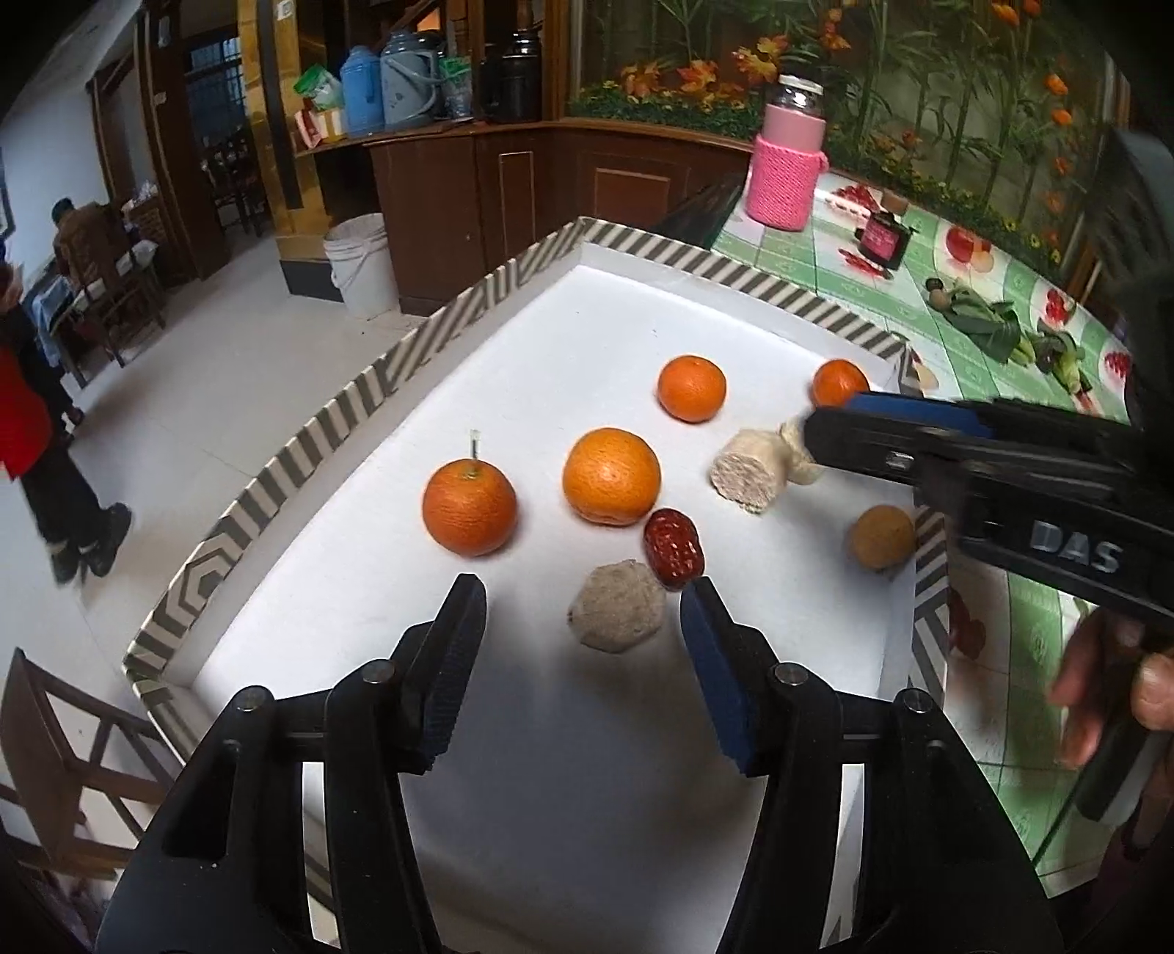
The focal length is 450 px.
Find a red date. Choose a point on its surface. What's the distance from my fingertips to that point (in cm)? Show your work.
Where the fingertips would meet: at (581, 597), depth ≈ 13.1 cm
Red date: at (672, 547), depth ≈ 14.3 cm
Forward = object depth - fingertip depth = 14.3 - 13.1 = 1.2 cm
Right of the fingertips ≈ 2.9 cm
Down from the fingertips ≈ -1.3 cm
Total distance = sqrt(forward^2 + right^2 + down^2) = sqrt(1.2^2 + 2.9^2 + (-1.3)^2) = 3.4 cm
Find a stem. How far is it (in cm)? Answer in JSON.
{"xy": [475, 445], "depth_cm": 17.9}
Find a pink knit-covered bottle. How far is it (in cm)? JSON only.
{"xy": [785, 175], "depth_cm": 36.7}
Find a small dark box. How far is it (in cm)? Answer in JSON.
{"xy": [885, 239], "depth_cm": 37.4}
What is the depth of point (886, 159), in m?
0.827
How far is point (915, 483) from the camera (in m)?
0.096
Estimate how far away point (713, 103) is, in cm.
90.1
